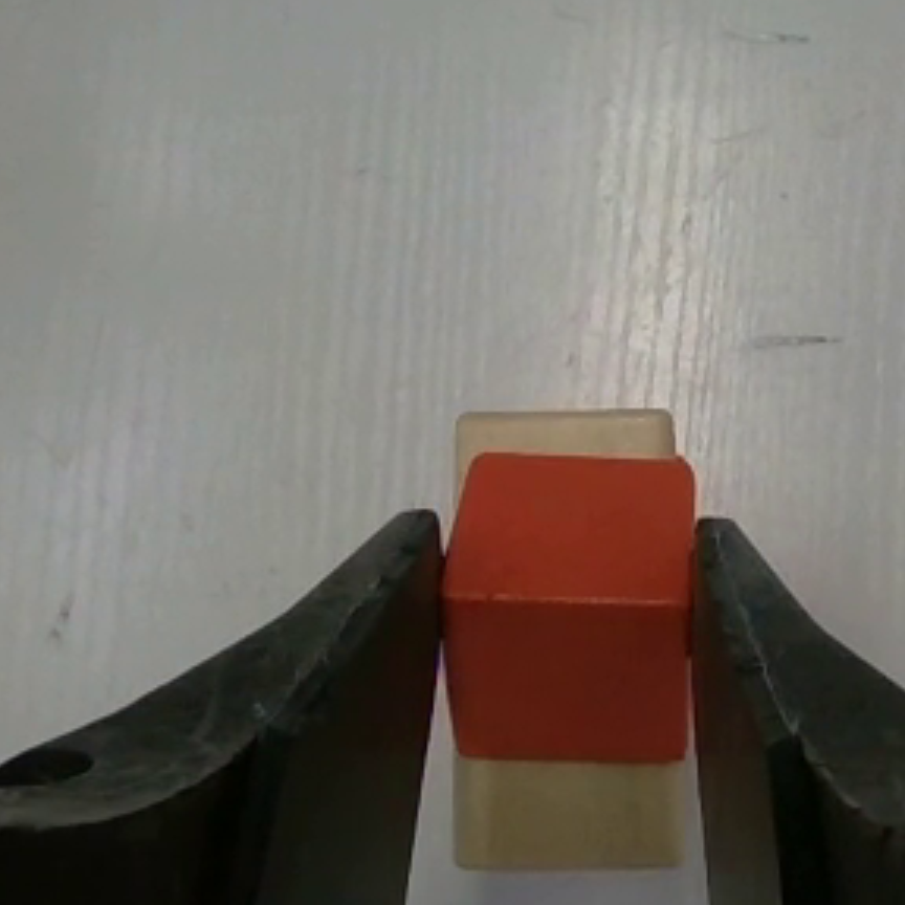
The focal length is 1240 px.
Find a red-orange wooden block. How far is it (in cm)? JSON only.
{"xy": [567, 560], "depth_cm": 14.6}
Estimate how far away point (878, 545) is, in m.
0.232
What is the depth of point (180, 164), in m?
0.253
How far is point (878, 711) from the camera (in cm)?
8.6
